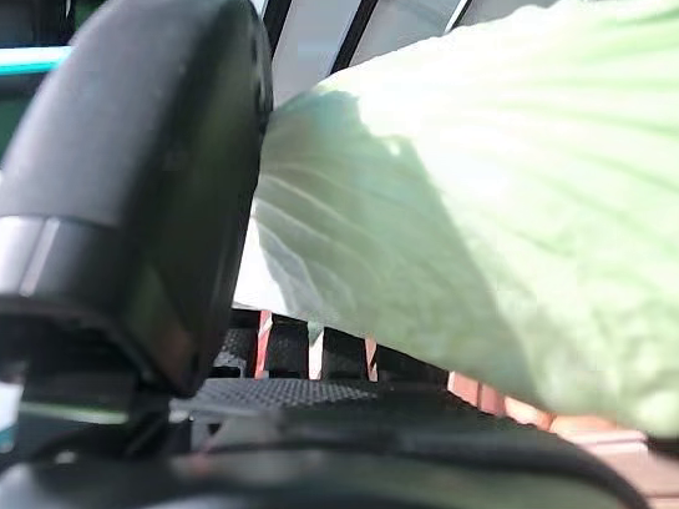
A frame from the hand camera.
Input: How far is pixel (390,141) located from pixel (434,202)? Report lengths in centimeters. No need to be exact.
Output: roughly 2 centimeters
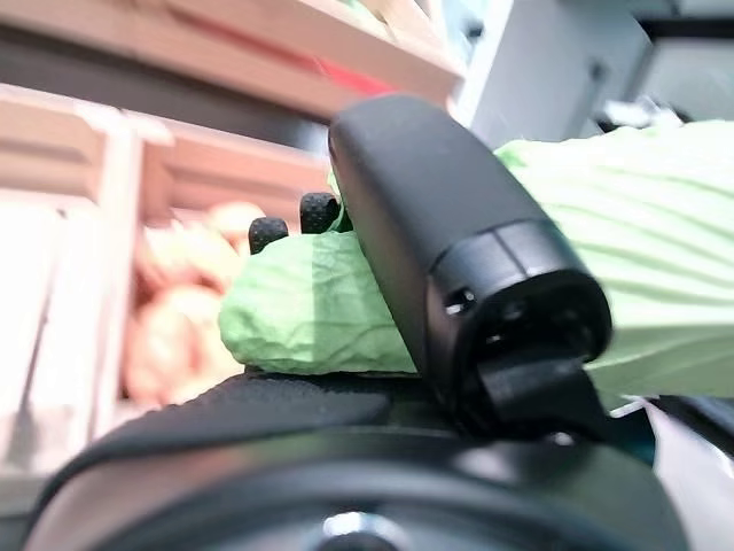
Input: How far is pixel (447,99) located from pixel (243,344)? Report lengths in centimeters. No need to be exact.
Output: roughly 54 centimeters
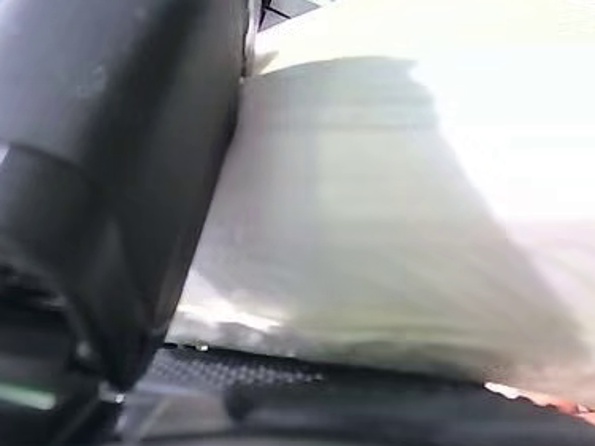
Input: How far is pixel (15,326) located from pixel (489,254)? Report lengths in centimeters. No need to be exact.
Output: roughly 7 centimeters
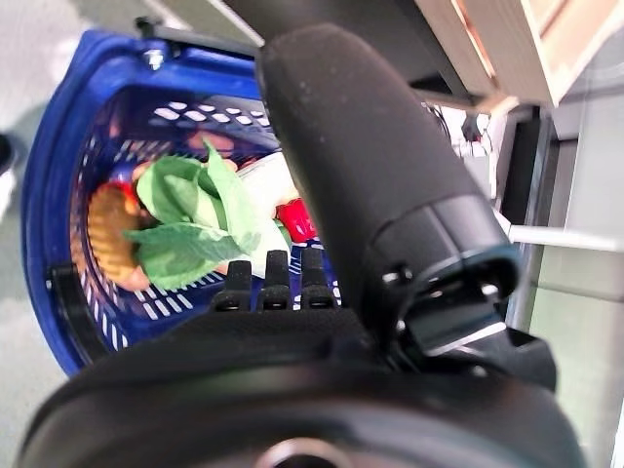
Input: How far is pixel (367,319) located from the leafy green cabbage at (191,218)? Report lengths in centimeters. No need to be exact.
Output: roughly 27 centimeters
